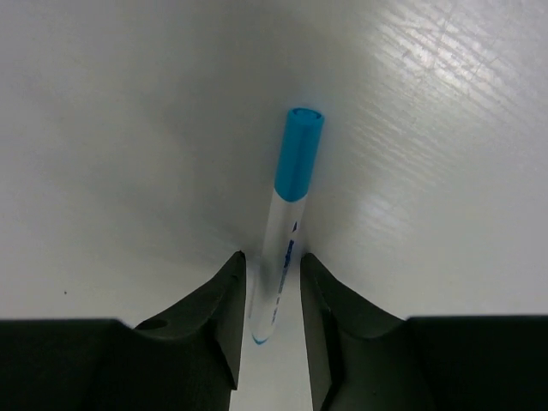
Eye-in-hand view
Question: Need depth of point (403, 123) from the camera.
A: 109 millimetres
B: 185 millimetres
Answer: A

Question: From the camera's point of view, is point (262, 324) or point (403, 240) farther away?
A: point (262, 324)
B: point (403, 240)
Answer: A

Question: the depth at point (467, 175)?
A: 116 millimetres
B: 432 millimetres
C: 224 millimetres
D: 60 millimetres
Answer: A

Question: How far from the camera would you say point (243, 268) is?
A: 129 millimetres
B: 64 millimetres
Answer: A

